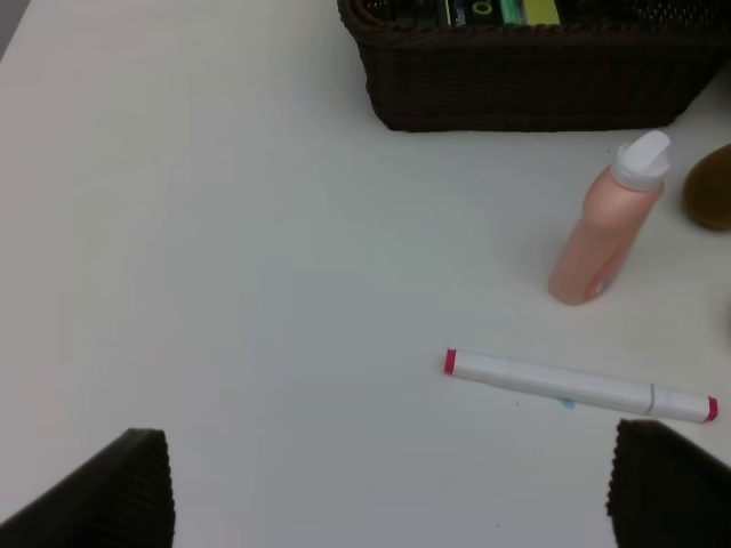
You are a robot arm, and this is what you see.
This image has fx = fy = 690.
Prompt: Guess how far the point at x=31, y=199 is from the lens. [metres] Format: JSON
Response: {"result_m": 0.506}

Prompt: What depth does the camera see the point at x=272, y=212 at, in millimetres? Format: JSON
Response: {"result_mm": 505}

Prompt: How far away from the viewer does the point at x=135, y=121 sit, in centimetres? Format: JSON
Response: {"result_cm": 56.4}

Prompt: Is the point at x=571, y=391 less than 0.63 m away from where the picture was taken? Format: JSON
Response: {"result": true}

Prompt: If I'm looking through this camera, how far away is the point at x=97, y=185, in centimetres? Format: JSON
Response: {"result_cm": 51.9}

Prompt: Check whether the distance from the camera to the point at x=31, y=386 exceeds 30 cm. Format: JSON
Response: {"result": true}

